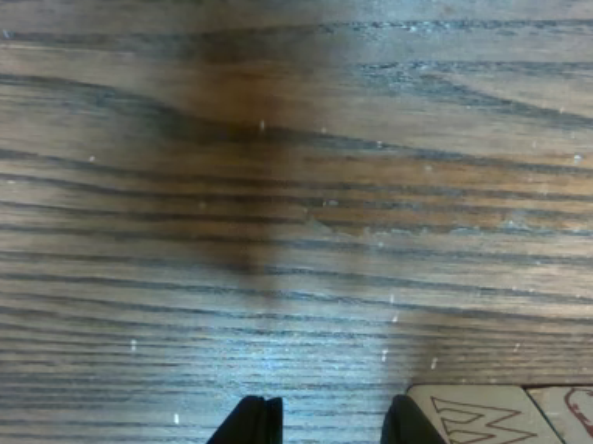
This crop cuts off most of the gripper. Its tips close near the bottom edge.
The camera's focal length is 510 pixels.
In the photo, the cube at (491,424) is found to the right of the gripper.
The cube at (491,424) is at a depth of eleven centimetres.
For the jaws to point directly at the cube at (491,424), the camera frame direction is down.
